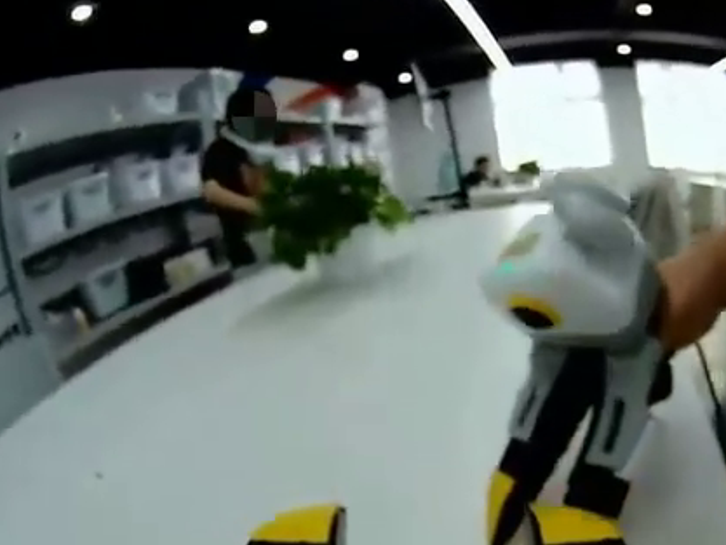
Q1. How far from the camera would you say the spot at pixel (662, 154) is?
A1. It's 11.5 feet away.

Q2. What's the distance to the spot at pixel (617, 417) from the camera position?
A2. Close to 0.4 feet.

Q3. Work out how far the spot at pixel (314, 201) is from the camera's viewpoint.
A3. Estimated at 2.4 feet.

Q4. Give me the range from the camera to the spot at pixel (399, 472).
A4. It's roughly 0.8 feet from the lens.

